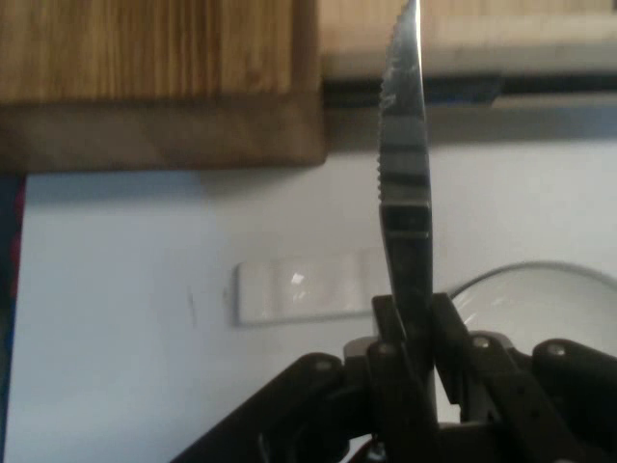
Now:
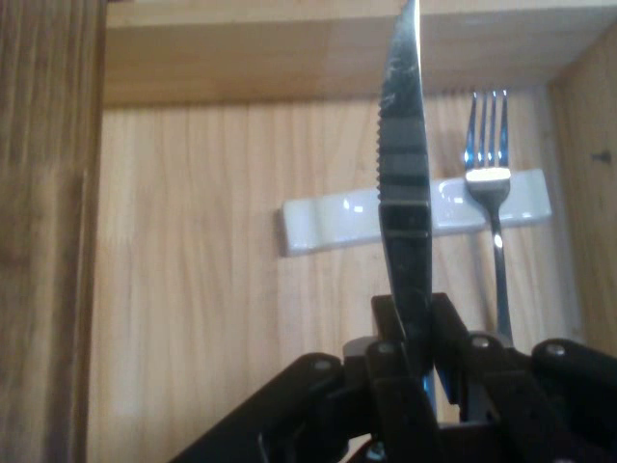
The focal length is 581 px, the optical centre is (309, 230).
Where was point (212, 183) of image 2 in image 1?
out of view
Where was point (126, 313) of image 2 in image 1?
out of view
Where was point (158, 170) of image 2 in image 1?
out of view
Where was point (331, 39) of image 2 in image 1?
out of view
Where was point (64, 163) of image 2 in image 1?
out of view
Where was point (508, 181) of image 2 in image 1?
out of view
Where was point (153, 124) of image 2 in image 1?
out of view
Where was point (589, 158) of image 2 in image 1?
out of view
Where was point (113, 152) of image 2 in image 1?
out of view
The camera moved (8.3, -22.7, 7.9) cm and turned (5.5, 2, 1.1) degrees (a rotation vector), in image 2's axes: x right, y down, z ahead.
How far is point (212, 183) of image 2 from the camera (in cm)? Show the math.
Same point in image 1: out of view, so can't triangulate
Estimated depth ≈ 38.2 cm
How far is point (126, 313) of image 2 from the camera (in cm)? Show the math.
Same point in image 1: out of view, so can't triangulate
Estimated depth ≈ 36.1 cm
